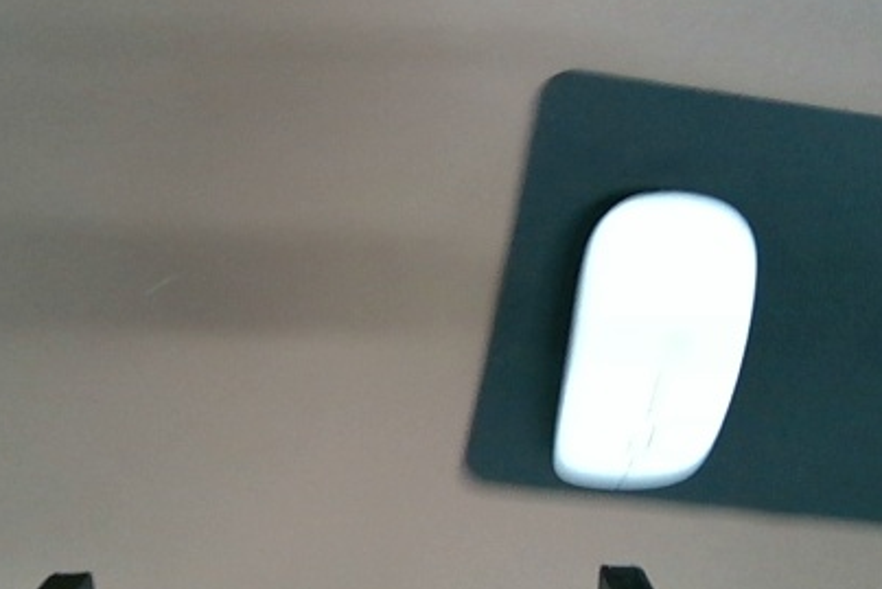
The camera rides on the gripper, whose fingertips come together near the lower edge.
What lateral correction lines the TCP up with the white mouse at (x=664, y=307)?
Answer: 9.6 cm right
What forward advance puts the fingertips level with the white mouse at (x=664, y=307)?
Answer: around 11.9 cm
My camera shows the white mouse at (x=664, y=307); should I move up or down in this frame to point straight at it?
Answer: up
